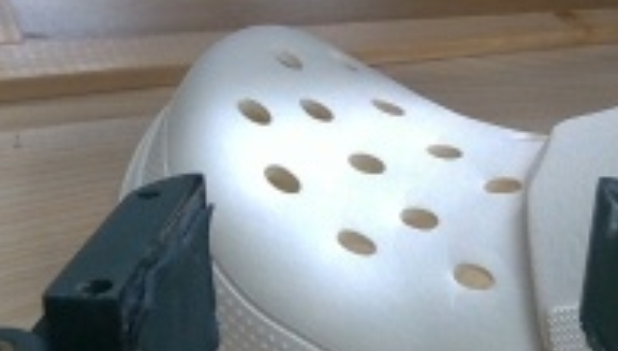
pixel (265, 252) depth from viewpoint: 6.2 in
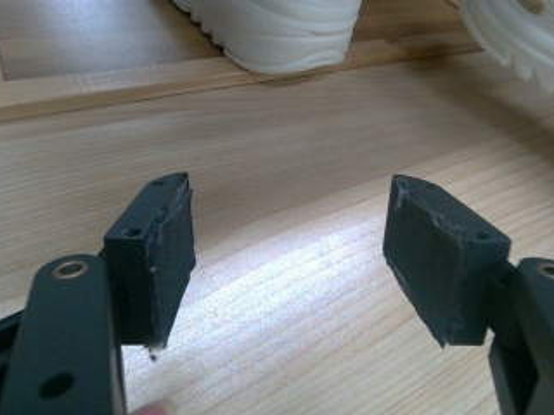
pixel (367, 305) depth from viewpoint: 6.8 in
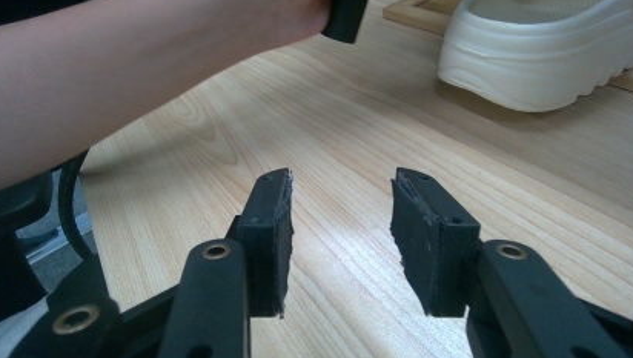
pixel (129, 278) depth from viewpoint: 7.4 in
